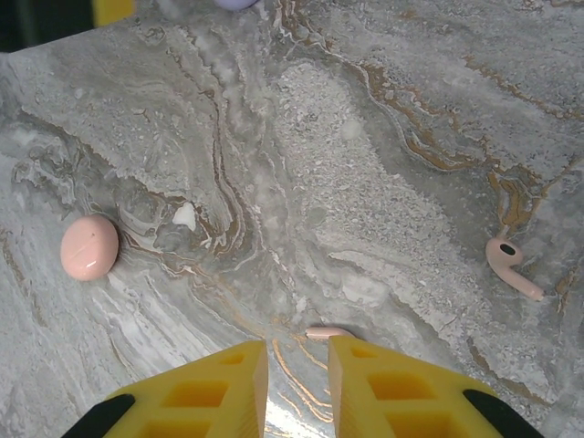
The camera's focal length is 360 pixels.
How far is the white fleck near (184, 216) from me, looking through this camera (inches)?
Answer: Approximately 9.9in.
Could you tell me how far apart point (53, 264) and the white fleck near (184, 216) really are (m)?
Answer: Looks like 0.143m.
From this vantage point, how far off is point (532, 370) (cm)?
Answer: Estimated at 15.7cm.
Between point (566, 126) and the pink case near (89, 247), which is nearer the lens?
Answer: That would be point (566, 126).
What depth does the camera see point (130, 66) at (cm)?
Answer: About 29.8cm from the camera.
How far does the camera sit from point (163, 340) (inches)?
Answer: Roughly 9.5in.
